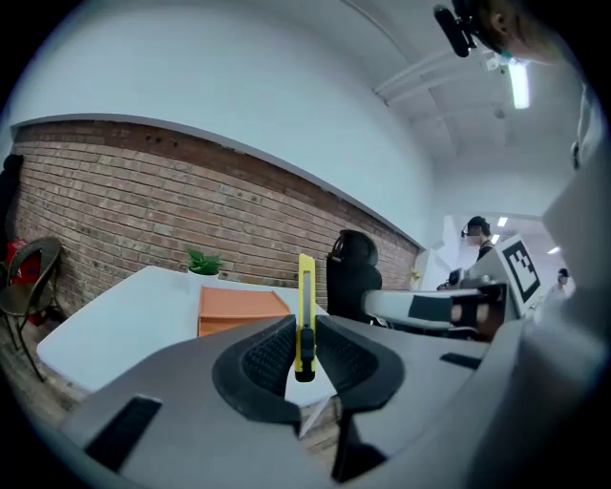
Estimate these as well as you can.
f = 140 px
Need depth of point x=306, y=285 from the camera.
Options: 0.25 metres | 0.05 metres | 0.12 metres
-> 0.12 metres
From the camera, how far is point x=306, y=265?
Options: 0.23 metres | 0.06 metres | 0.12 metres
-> 0.12 metres
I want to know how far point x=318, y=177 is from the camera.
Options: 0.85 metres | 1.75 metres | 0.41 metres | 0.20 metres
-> 0.85 metres
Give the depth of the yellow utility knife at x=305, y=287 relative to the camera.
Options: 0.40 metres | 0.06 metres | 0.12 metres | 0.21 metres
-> 0.12 metres
